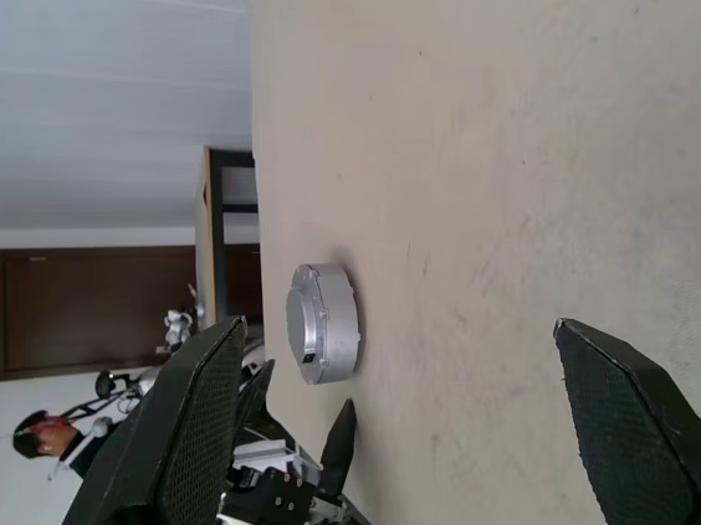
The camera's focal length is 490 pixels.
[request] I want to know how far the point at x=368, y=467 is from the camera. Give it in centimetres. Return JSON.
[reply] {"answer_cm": 33.5}
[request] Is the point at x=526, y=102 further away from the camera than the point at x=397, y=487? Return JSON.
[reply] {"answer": false}
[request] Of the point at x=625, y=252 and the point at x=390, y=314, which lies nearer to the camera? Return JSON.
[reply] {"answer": "point at x=625, y=252"}
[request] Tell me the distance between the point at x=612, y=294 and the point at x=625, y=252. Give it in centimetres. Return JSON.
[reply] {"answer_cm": 1.3}
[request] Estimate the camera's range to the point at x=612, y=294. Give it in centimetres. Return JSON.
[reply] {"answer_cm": 14.3}
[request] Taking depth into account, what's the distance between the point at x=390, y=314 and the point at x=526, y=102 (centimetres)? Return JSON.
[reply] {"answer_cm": 15.0}
